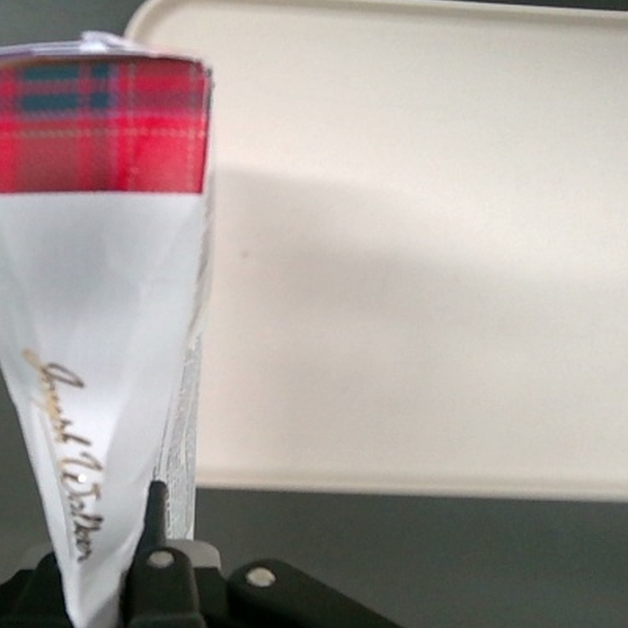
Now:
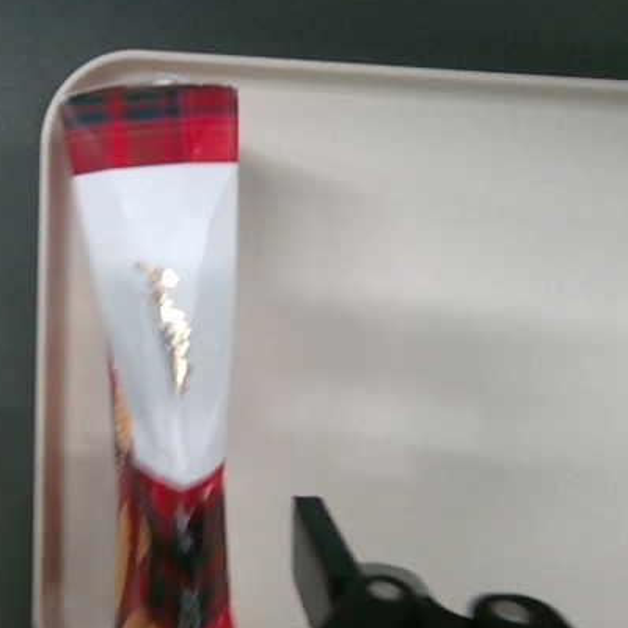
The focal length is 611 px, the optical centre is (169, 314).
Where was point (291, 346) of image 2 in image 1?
[307, 221]
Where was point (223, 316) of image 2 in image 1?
moved
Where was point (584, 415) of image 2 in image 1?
[531, 276]
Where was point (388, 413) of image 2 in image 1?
[381, 275]
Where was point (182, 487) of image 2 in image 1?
moved
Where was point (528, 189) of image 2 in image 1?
[495, 96]
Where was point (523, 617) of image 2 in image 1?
on the gripper
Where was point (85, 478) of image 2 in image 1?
hidden
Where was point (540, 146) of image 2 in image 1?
[507, 61]
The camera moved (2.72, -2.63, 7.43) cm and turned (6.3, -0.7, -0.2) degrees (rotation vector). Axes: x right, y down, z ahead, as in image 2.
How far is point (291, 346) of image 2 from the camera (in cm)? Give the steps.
In image 1: (307, 221)
Lens distortion: small
With the camera's turn undone = (307, 221) rotated by (-6.3, 0.7, 0.2) degrees = (314, 289)
Disparity in y = 289 - 346 = -57 px
Pixels from centre = 289 - 314 = -25 px
Depth = (focal length * move down - pixels from centre * move ahead) / disparity = (611 * (-2.63) - (-25) * 7.43) / (-57) = (-1606.93 - (-185.75)) / (-57) = -1421.18 / (-57) = 24.9 cm
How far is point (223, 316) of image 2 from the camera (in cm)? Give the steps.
In image 1: it moved, so can't triangulate
Depth ~ 14.0 cm
